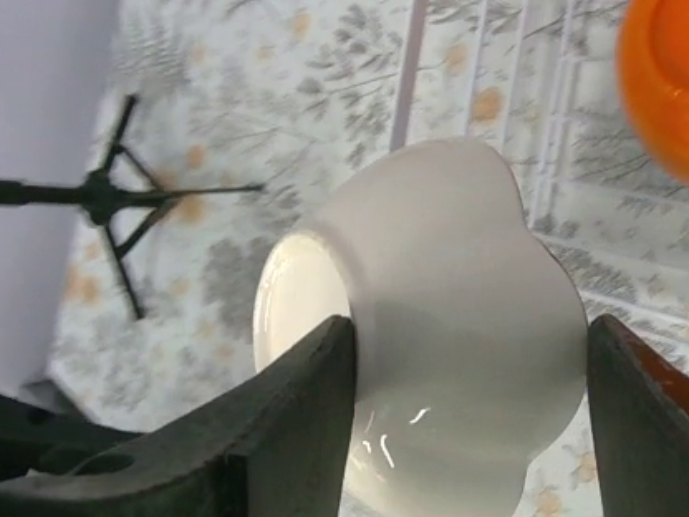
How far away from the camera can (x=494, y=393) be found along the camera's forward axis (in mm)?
142

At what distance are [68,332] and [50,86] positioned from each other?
0.23 m

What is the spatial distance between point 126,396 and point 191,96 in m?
0.27

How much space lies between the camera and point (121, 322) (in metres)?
0.67

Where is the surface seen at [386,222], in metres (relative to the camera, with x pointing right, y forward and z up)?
(0.009, 0.150, 0.007)

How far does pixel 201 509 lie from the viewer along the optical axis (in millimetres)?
67

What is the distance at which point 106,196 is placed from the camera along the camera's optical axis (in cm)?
56.0

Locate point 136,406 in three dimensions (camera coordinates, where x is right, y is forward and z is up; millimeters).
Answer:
(-173, 658, -127)

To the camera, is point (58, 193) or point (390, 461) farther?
point (58, 193)

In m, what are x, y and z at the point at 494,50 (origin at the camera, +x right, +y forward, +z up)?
(0.085, 0.393, 0.117)

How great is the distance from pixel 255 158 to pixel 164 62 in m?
0.14

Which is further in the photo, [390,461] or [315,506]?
[390,461]

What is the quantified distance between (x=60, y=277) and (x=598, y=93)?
2.007 feet

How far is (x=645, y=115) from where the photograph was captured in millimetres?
270

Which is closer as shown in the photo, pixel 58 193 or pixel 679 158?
pixel 679 158

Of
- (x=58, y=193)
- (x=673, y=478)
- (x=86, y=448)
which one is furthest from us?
(x=58, y=193)

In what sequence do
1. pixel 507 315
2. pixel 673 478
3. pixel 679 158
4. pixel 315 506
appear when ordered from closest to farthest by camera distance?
1. pixel 673 478
2. pixel 315 506
3. pixel 507 315
4. pixel 679 158

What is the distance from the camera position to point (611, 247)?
1.136ft

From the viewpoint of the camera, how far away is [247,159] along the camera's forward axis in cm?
54.7

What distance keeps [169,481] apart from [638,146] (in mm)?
320

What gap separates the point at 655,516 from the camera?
8.2 cm

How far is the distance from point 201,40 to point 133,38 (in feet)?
0.32

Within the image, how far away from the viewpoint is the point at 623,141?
1.118ft
